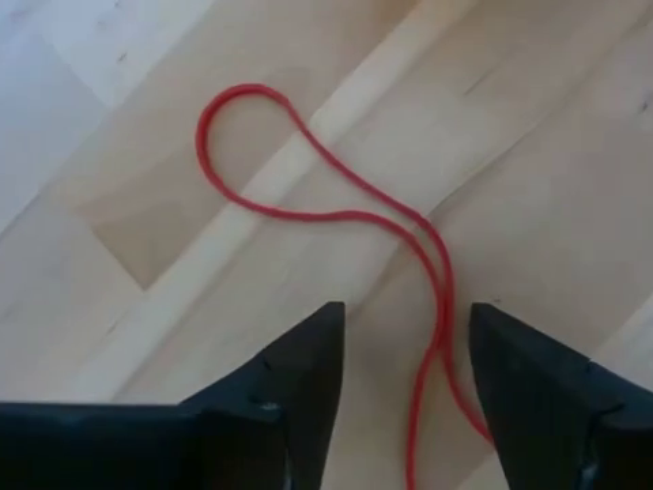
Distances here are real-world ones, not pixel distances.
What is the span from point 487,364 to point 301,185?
0.215 ft

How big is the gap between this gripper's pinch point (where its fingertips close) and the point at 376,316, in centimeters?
0.7

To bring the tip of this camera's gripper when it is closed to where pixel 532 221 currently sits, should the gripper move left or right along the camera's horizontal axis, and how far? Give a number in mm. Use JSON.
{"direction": "right", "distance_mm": 34}

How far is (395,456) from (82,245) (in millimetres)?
105

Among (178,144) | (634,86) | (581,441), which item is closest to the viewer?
(581,441)

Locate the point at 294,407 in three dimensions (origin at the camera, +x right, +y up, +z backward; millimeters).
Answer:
(-4, -22, -61)

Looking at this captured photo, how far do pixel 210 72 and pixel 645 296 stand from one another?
12.9 centimetres

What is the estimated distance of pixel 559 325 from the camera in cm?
10.3

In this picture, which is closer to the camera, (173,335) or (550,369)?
(550,369)

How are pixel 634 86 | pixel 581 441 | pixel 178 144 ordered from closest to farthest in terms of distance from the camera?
pixel 581 441 < pixel 634 86 < pixel 178 144

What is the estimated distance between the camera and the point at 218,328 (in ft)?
0.396

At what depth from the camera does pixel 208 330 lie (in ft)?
0.397

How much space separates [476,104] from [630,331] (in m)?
0.068

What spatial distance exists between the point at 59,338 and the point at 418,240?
10.5 centimetres

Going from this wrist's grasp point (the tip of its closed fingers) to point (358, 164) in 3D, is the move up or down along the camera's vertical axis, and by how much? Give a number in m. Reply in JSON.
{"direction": "up", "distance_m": 0.042}

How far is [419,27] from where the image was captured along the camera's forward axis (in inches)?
4.64

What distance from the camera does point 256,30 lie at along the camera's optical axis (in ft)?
0.418

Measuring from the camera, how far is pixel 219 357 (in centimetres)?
12.0

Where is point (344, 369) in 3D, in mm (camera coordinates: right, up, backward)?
(5, -32, -113)

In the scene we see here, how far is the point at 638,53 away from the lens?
106 millimetres

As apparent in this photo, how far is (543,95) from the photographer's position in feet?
0.359

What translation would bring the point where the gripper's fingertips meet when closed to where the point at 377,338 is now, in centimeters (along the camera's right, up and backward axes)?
(-0.5, -0.4, -0.3)

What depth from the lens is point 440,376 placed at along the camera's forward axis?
0.108 metres

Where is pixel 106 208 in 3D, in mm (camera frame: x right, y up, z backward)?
(-63, 10, -131)

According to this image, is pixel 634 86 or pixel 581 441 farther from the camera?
pixel 634 86

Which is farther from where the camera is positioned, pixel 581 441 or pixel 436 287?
pixel 436 287

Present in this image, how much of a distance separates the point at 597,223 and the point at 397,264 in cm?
5.0
